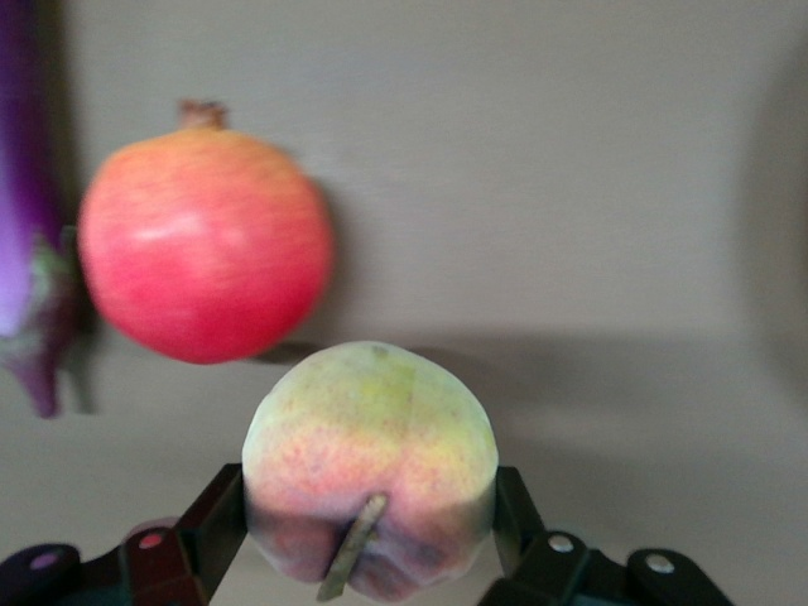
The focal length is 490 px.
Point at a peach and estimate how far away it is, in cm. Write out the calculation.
Position in the image: (366, 419)
Opposite edges: (246, 436), (492, 501)
Size in the image = √((492 - 246)² + (501 - 436)²) = 254 px
True size ≈ 7.4 cm
Depth = focal length × true size / size in the image = 490 × 7.4 / 254 = 14.3 cm
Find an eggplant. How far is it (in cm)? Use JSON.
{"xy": [38, 258], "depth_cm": 18.6}
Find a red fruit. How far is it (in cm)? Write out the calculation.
Position in the image: (206, 243)
Opposite edges: (101, 167), (305, 317)
Size in the image = √((305 - 101)² + (317 - 167)²) = 253 px
True size ≈ 7.7 cm
Depth = focal length × true size / size in the image = 490 × 7.7 / 253 = 14.9 cm
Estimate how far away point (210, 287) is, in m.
0.145
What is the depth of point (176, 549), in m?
0.107
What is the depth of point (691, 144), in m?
0.200
